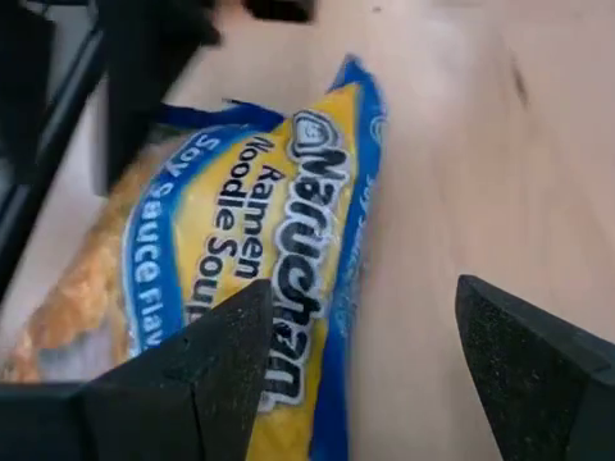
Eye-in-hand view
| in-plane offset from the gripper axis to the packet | Left: 3.6 cm, up: 1.7 cm |
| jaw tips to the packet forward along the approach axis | 1.9 cm |
